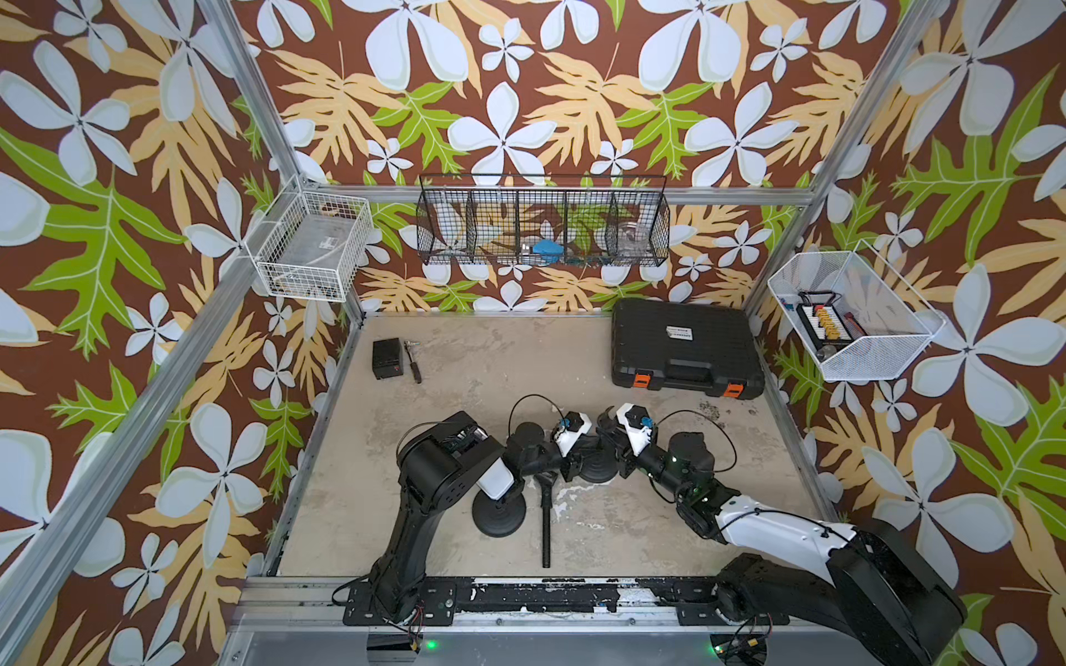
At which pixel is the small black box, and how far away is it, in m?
(387, 359), 1.077 m
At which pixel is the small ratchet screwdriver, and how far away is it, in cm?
(408, 345), 113.5 cm
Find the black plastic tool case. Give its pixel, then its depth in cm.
(678, 342), 107.6 cm
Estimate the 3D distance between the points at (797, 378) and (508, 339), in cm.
76.7
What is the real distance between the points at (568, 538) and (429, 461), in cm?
42.4
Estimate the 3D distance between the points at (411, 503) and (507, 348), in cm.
63.6
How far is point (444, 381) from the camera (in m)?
1.091
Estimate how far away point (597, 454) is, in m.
0.861
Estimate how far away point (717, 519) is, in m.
0.617
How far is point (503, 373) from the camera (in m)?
1.099
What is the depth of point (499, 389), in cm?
106.4
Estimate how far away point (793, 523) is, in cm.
53.0
